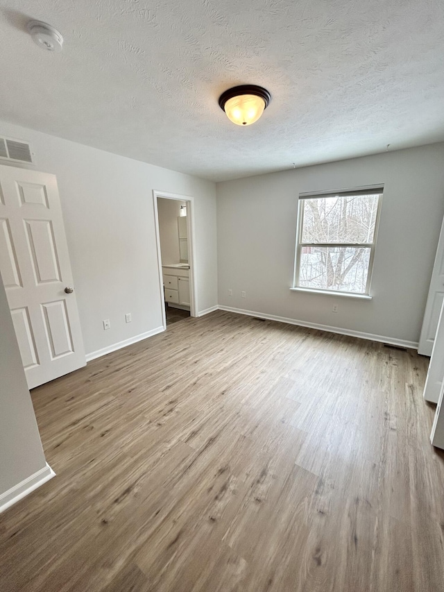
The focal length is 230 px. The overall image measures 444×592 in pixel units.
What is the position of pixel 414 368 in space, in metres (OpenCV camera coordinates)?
(2.18, 0.82, 2.62)

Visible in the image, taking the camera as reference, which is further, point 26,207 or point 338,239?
point 338,239

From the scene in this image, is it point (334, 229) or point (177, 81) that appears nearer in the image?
point (177, 81)

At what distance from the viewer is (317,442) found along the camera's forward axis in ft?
5.62

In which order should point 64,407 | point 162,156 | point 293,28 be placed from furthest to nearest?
point 162,156 > point 64,407 > point 293,28

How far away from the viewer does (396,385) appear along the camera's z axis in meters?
2.34

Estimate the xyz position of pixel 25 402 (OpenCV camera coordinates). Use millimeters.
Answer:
(-1133, 615, 1335)

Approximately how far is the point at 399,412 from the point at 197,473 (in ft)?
5.77

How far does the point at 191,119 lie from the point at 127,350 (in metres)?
2.75

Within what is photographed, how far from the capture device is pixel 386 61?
4.54 ft

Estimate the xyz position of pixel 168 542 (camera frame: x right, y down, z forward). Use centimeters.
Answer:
(-26, 122, 115)

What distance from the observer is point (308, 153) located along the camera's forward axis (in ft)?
9.66

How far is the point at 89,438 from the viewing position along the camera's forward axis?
5.77 ft

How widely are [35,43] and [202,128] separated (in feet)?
4.25

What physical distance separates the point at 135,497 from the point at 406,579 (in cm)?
135

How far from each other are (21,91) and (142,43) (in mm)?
1048

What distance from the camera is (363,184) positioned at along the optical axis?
3.11 m

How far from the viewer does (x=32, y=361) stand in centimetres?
230

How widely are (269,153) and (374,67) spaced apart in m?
1.53

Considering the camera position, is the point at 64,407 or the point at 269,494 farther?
the point at 64,407

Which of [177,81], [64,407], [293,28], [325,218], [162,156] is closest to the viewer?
[293,28]

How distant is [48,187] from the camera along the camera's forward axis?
88.8 inches

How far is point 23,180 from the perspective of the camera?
6.88ft
